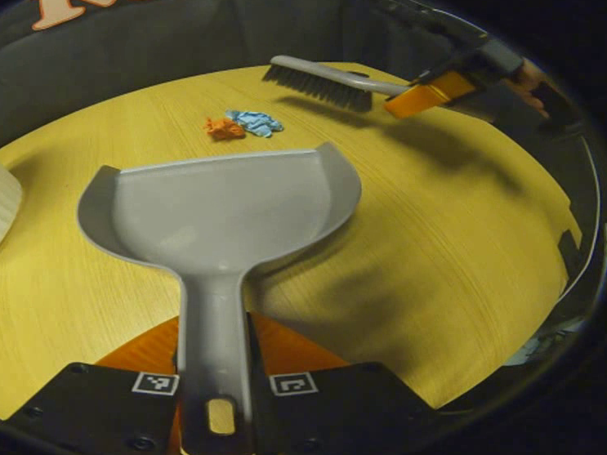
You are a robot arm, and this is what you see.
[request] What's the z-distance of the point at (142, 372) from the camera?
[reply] 6.7 centimetres
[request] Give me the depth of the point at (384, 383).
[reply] 7.0 centimetres
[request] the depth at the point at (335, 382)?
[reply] 7.1 centimetres
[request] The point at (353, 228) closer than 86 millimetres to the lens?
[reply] no
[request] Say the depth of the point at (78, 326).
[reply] 11.8 centimetres
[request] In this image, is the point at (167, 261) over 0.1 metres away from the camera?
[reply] yes
